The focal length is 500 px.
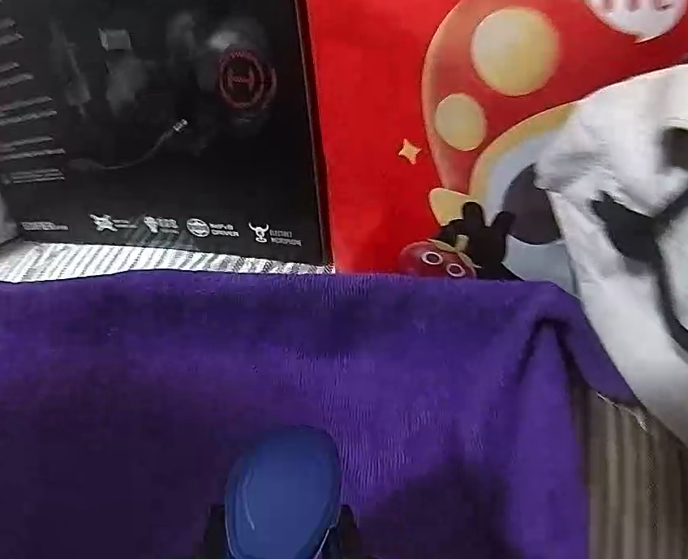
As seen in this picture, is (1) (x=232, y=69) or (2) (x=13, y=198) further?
(2) (x=13, y=198)

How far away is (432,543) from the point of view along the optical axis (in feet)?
0.47

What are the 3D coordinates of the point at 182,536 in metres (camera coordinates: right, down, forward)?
(-0.054, 0.085, 0.145)

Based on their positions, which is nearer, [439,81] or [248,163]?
[439,81]

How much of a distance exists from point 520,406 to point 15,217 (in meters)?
0.31

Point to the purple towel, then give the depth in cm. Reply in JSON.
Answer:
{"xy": [190, 393], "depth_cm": 18.8}

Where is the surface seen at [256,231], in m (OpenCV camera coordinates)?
(-0.042, -0.024, 0.244)

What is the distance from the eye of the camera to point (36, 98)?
20.9 cm

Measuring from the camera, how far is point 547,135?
150mm

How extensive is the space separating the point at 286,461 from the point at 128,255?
8.27 inches

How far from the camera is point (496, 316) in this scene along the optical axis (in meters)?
0.17

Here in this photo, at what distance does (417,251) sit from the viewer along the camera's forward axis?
20.3cm

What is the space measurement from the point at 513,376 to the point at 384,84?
0.356 ft

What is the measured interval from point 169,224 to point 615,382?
0.22 meters

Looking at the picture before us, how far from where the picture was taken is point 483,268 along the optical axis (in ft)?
0.65

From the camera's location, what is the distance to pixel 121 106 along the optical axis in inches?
8.12

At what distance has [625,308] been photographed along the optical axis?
0.386 feet

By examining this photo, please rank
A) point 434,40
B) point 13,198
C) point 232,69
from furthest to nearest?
point 13,198, point 232,69, point 434,40
